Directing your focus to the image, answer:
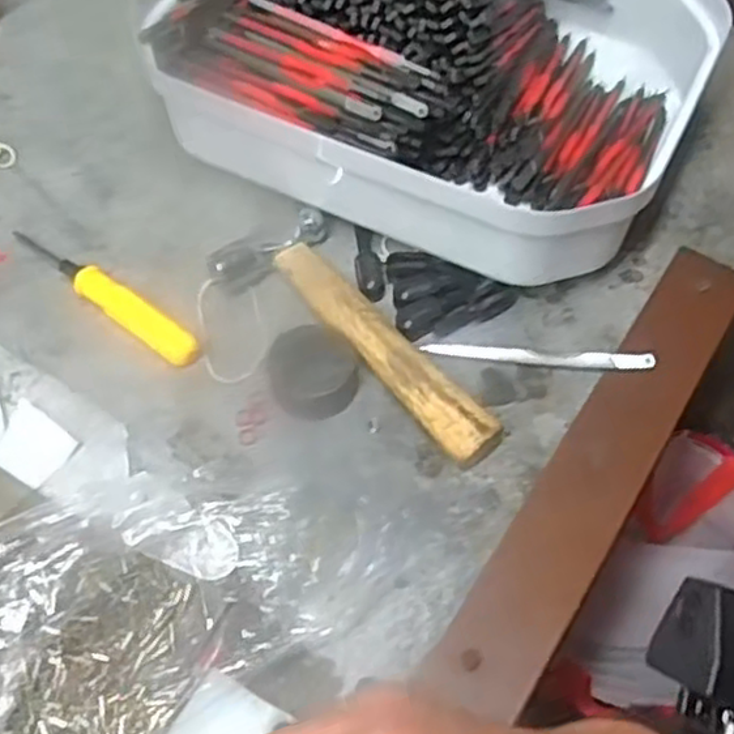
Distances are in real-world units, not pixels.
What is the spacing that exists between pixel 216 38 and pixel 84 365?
0.173 meters

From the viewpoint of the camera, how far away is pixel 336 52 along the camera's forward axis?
0.432 m

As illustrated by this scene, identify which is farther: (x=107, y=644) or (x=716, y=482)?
(x=716, y=482)

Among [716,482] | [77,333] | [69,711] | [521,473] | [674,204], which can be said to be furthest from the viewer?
[716,482]

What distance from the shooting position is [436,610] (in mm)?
341

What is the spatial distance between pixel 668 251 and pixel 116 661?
316 mm

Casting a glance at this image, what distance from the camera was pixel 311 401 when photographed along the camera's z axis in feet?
1.221

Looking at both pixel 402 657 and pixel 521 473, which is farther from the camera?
pixel 521 473

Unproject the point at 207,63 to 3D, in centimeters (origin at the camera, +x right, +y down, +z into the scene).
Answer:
(-7.9, -15.1, 43.3)

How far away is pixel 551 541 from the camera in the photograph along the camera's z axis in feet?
1.179

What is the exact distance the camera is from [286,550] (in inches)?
13.82

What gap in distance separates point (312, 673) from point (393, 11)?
1.033 feet

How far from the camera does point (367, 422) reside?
385 millimetres

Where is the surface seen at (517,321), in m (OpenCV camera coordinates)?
(0.073, -0.022, 0.415)

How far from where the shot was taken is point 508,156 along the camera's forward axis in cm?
45.2

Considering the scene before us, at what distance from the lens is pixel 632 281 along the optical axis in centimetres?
42.9

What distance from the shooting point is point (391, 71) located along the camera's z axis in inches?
16.89

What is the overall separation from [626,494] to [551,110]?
0.220m

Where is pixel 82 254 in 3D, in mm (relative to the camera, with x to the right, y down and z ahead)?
(-140, -56, 435)

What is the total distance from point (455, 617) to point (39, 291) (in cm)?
24.7

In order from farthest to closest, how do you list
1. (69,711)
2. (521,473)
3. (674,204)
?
(674,204)
(521,473)
(69,711)

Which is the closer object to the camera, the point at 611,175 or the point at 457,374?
the point at 457,374
